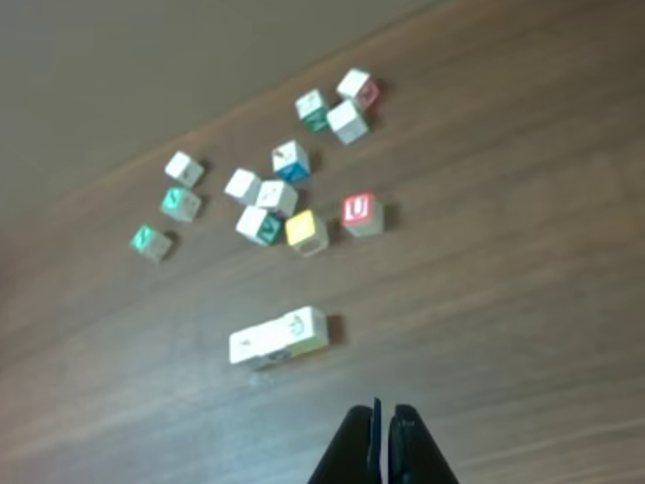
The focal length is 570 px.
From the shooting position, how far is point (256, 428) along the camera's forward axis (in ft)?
1.758

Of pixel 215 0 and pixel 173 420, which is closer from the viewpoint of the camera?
pixel 173 420

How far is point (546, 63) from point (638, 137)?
130 mm

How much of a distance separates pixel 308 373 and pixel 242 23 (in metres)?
0.408

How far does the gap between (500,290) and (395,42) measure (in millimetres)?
349

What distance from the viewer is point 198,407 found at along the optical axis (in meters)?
0.581

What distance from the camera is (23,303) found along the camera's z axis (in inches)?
32.03

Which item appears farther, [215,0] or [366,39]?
[366,39]

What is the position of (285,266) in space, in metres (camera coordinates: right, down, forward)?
(-0.036, 0.025, 0.603)

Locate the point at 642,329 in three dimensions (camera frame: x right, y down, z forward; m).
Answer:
(0.237, 0.065, 0.399)

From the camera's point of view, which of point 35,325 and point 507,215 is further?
point 35,325

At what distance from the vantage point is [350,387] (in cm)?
50.4

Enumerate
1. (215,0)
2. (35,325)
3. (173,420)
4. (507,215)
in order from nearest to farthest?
(507,215) < (173,420) < (215,0) < (35,325)

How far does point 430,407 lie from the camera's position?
45.9 centimetres

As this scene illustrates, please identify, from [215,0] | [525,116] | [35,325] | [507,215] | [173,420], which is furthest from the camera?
[35,325]

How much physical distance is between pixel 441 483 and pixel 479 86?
0.563 meters

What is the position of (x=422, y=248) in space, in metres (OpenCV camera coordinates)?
(0.094, 0.007, 0.526)

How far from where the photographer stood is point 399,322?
0.506 m

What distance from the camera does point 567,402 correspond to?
406 millimetres

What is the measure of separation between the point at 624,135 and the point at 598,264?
12.4 cm

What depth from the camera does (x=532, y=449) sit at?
405mm

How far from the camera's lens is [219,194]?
2.319 feet

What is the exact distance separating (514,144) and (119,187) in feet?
1.803
